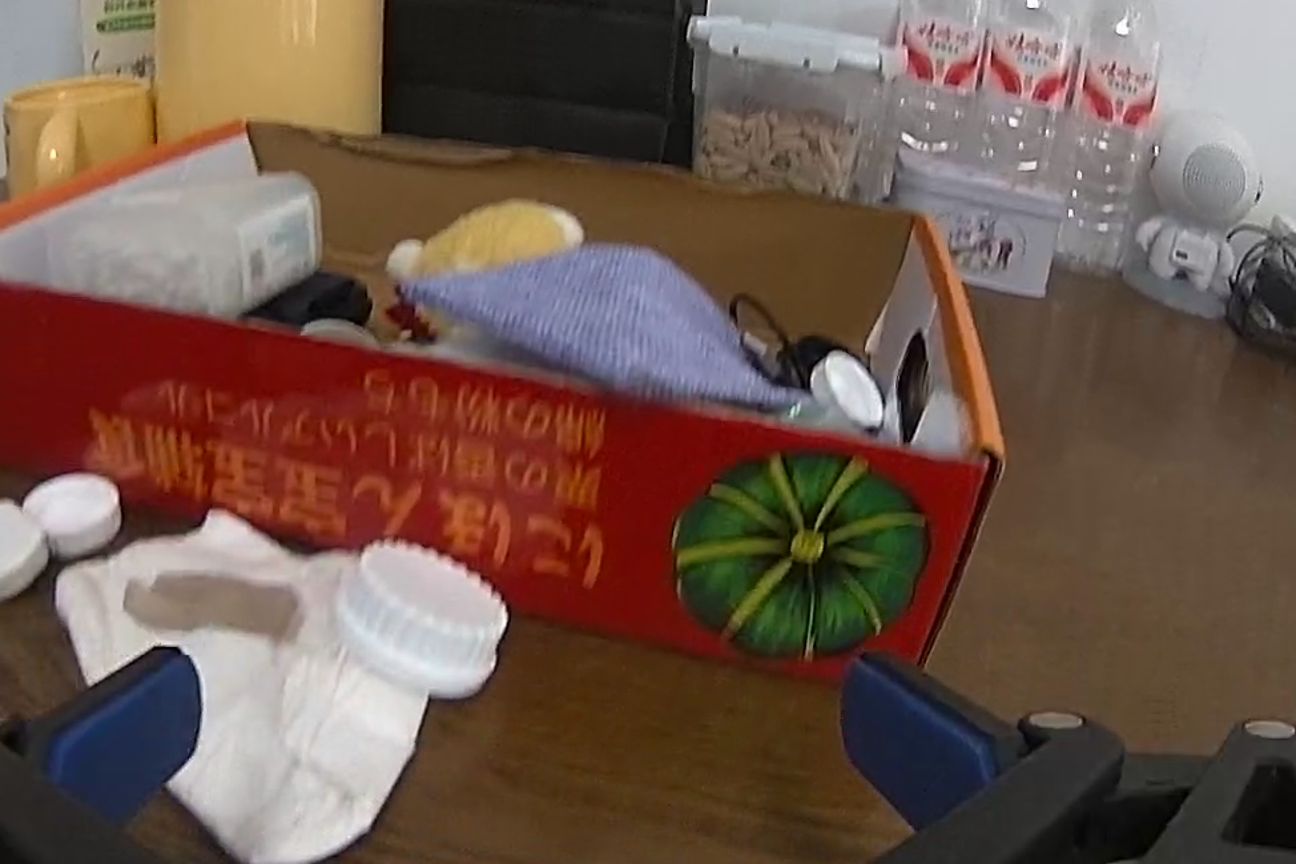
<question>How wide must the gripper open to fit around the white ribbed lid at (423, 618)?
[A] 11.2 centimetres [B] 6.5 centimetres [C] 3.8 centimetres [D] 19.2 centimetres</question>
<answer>C</answer>
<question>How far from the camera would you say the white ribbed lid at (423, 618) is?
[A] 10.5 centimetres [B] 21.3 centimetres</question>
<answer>B</answer>
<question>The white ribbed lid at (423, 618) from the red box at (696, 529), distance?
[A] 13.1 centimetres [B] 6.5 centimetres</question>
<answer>B</answer>
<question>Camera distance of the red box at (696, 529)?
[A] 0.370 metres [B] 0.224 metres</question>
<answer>B</answer>
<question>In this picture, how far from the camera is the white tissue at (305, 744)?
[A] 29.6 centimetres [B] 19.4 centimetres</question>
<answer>B</answer>
